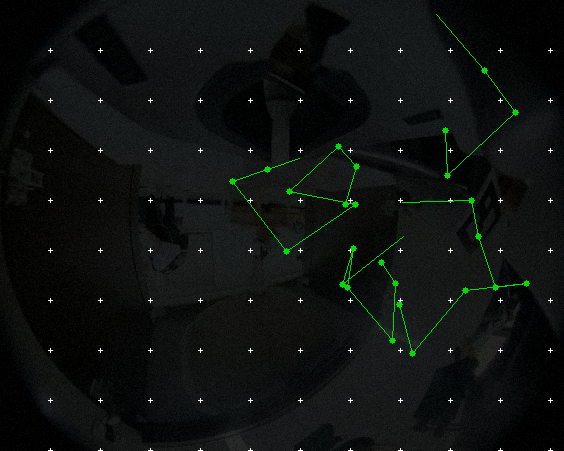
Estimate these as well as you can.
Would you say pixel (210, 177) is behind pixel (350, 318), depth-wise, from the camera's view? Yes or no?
Yes.
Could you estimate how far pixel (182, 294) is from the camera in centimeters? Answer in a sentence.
The depth of pixel (182, 294) is 315.0 cm.
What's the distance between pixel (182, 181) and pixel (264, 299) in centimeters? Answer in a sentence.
The straight-line distance between pixel (182, 181) and pixel (264, 299) is 147.9 cm.
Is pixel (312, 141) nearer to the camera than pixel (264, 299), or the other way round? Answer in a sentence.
Of pixel (264, 299) and pixel (312, 141), the one in front from the camera's view is pixel (312, 141).
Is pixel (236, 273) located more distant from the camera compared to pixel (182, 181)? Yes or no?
Yes.
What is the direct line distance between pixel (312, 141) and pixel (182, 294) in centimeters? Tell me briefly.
Straight-line distance, pixel (312, 141) to pixel (182, 294): 473.2 cm.
